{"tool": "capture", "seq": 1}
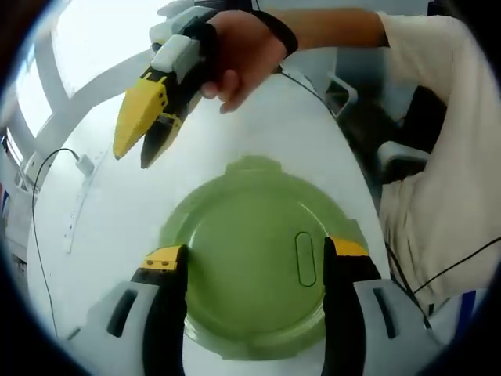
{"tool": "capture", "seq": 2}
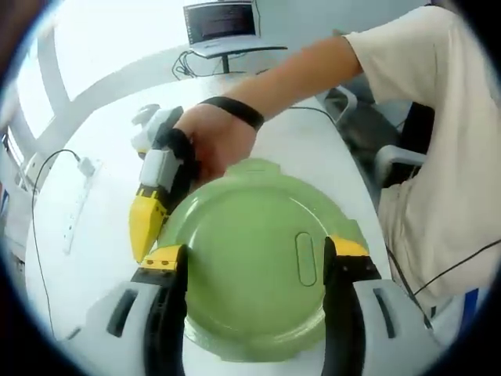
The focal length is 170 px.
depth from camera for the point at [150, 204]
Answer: 10.9 centimeters
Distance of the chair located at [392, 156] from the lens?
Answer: 38.2 centimeters
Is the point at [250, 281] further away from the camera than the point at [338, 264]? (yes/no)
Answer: yes
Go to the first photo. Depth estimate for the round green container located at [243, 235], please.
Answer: 11.9 centimeters
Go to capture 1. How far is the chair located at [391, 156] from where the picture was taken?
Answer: 38.0 centimeters
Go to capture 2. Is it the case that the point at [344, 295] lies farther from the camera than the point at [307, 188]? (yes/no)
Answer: no
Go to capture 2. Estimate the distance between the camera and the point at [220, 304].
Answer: 9.2 centimeters
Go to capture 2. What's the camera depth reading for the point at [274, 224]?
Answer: 12.4 centimeters
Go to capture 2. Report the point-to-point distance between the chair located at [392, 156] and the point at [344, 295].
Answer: 51.0 centimeters
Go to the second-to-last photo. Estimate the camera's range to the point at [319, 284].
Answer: 9.9 centimeters
